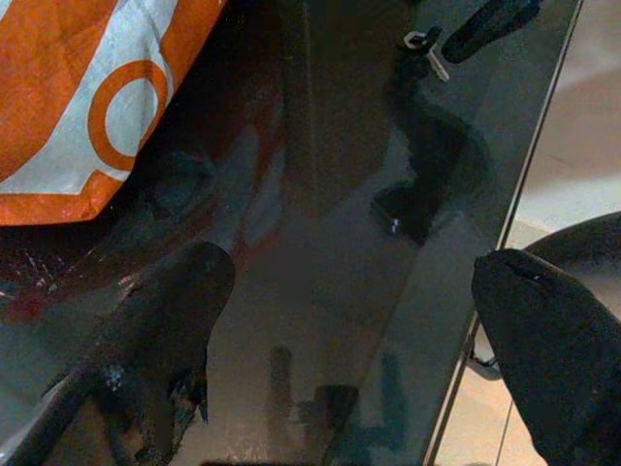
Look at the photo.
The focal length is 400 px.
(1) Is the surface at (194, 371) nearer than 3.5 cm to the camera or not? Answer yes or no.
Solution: No
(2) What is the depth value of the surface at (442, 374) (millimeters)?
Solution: Estimated at 197 mm.
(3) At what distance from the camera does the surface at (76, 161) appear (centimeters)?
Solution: It's about 19.5 cm away.
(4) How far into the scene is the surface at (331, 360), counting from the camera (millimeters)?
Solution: Close to 202 mm.
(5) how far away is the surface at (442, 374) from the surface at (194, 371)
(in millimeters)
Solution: Looks like 154 mm.
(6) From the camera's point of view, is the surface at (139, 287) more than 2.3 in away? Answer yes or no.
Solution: Yes
